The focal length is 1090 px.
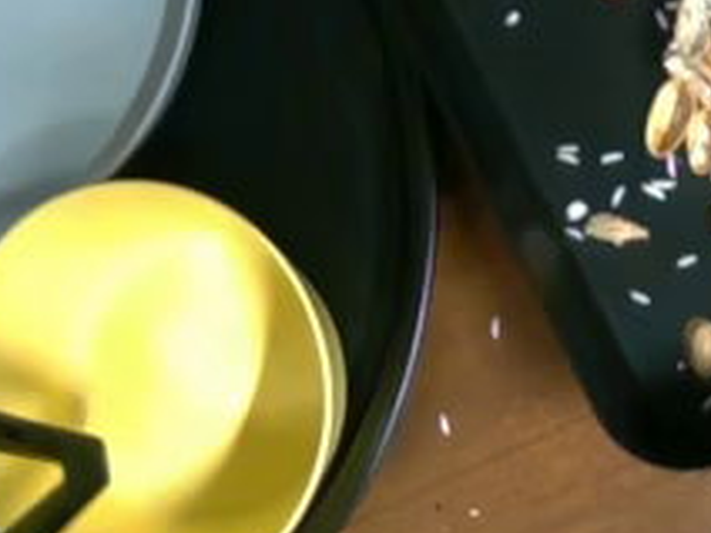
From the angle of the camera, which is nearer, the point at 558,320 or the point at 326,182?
the point at 558,320

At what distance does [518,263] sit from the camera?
312 mm

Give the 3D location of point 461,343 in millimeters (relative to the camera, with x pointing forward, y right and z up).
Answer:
(333, 33, -24)

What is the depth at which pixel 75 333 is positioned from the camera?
35.0 cm

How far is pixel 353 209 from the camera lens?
341 millimetres

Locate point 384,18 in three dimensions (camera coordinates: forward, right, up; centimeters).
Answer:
(33.4, 1.0, 7.4)

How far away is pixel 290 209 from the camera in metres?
0.348

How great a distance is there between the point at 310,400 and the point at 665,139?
13.3 centimetres

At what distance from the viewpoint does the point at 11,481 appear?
33.0 centimetres

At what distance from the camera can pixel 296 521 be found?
0.979 feet

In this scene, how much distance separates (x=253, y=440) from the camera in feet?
1.139

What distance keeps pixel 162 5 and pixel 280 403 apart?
5.23 inches

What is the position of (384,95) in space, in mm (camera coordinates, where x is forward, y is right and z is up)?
(338, 10, 52)

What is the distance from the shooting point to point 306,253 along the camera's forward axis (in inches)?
13.63

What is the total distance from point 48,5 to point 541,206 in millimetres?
177

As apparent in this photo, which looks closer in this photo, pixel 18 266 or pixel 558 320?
pixel 558 320

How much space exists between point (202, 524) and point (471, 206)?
0.129 m

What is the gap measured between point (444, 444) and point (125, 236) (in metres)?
0.114

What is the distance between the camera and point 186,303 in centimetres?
35.5

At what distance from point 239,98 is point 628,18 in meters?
0.123
